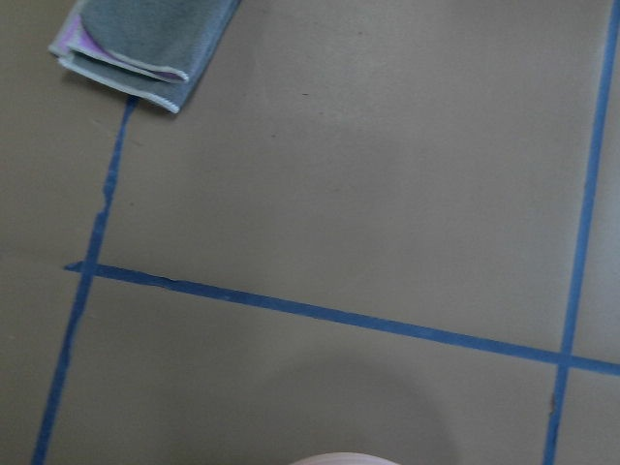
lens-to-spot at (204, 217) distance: 37.3 centimeters
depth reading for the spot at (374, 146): 38.5 centimeters
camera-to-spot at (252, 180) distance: 37.8 centimeters
